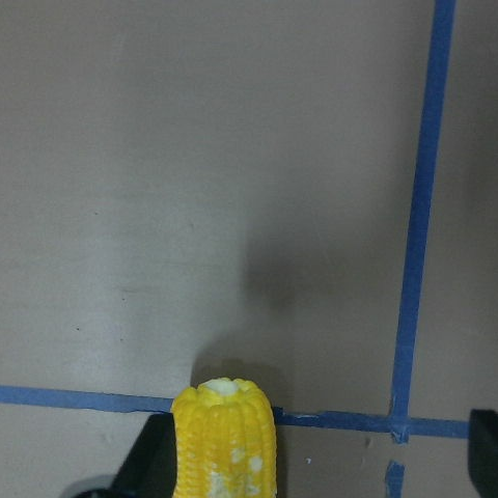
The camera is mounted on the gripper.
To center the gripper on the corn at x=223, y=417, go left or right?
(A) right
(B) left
(B) left
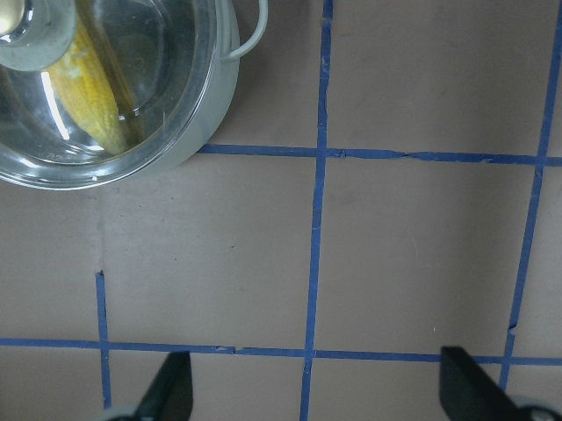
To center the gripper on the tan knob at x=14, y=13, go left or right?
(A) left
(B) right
(A) left
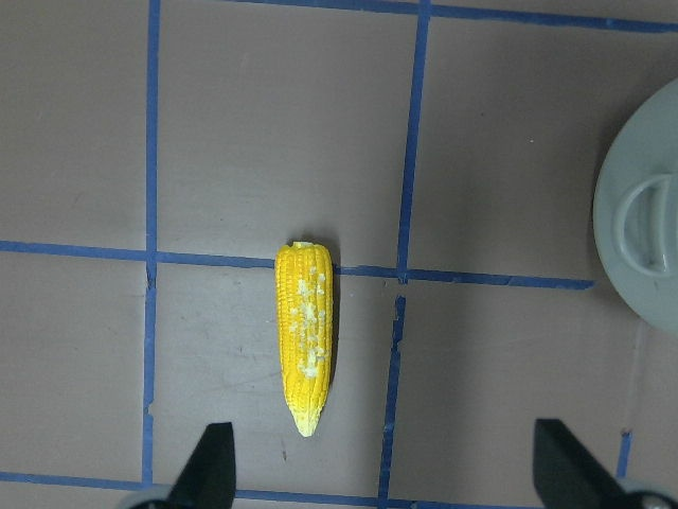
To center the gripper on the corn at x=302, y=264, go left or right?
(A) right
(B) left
(B) left
